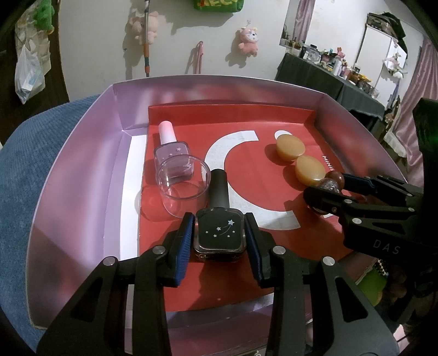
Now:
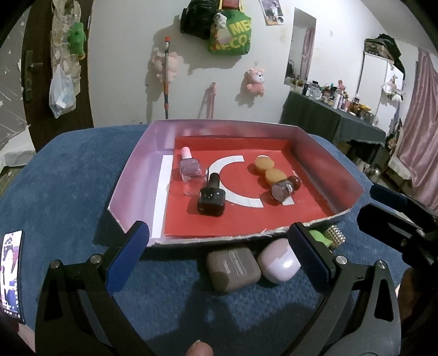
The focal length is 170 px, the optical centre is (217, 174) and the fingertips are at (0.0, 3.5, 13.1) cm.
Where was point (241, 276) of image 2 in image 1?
out of view
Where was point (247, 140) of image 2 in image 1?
[258, 107]
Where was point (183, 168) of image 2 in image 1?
[161, 163]
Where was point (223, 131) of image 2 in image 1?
[221, 93]
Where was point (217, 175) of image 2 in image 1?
[222, 173]
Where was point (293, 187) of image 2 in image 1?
[339, 190]
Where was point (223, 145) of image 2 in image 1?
[224, 114]
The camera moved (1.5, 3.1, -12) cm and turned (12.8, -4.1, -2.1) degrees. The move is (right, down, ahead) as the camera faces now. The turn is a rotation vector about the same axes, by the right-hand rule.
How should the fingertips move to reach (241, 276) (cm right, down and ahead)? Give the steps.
Same point in image 1: out of view, so can't triangulate
Depth by eye ≈ 13.9 cm
Right of the camera ≈ 2.3 cm
Down from the camera ≈ 9.7 cm
From the fingertips = (right, down, depth) - fingertips = (2.3, 9.7, 13.9) - (0.0, 3.5, 13.1) = (2.3, 6.2, 0.8) cm
Between the fingers? no
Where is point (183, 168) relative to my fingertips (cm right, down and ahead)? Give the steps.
Same point in image 1: (161, 163)
Lens distortion: small
With the camera's turn undone = (161, 163) rotated by (-12.8, 4.1, 2.1) degrees = (174, 199)
Disparity in y = 199 - 168 = 31 px
Pixels from centre = 199 - 174 = 25 px
Depth = (focal length · move down - pixels from centre · move ahead) / disparity = (170 · 3.1 - 25 · (-12)) / 31 = (527 - (-300)) / 31 = 827 / 31 = 26.7 cm
Right of the camera ≈ -5.5 cm
Down from the camera ≈ -1.0 cm
From the fingertips = (right, down, depth) - fingertips = (-5.5, -1.0, 26.7) - (0.0, 3.5, 13.1) = (-5.5, -4.5, 13.6) cm
Between the fingers? no
